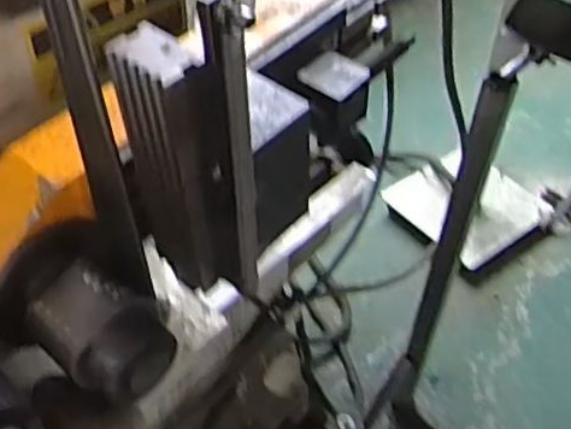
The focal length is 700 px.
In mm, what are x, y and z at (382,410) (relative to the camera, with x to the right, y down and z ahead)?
(241, 487, 1785)

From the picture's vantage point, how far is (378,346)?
1948 millimetres

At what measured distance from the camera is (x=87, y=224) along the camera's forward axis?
591mm

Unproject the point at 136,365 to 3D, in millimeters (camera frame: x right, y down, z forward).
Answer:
(-115, 117, 541)

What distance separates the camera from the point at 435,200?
2328mm

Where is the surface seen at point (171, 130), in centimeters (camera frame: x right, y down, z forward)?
(-8.4, -6.2, 51.2)

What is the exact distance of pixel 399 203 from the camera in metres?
2.494

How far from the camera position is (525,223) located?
2262mm

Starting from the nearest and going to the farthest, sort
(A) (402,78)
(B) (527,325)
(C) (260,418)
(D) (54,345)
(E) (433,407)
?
(D) (54,345)
(C) (260,418)
(E) (433,407)
(B) (527,325)
(A) (402,78)

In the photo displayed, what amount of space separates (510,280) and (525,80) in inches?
31.67

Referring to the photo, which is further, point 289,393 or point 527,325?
point 527,325

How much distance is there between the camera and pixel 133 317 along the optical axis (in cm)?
54.9

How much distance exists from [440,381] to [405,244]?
0.404m

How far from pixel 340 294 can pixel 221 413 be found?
2.068 ft

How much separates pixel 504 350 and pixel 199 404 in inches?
36.24

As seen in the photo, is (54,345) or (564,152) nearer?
(54,345)

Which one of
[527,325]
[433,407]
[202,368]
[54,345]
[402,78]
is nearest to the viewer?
[54,345]

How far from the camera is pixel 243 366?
5.031 feet

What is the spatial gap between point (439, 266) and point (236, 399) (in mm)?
514

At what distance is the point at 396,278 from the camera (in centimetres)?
202.8

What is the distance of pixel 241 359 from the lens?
4.994ft

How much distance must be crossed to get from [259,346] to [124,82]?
3.810ft

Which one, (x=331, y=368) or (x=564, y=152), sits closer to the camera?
(x=331, y=368)
